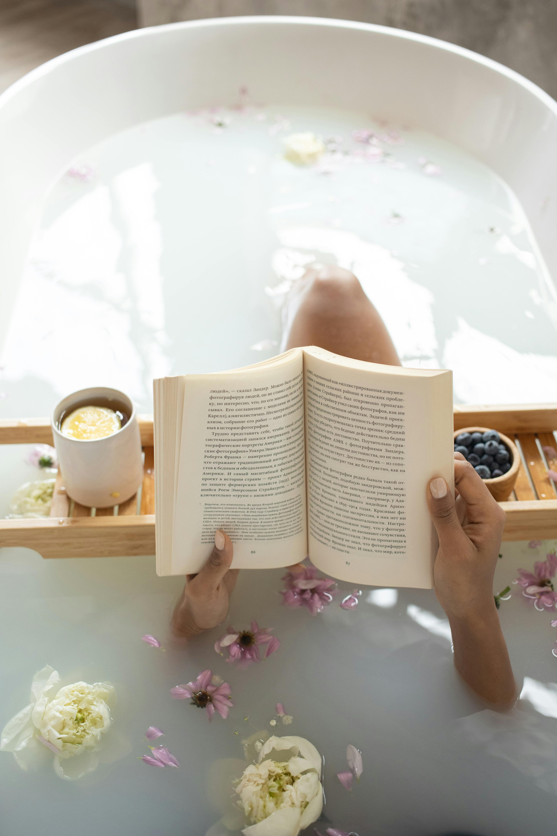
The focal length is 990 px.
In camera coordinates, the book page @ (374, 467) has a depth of 79 cm.
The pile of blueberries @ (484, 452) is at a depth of 97 cm.
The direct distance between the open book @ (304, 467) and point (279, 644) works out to 20 cm.
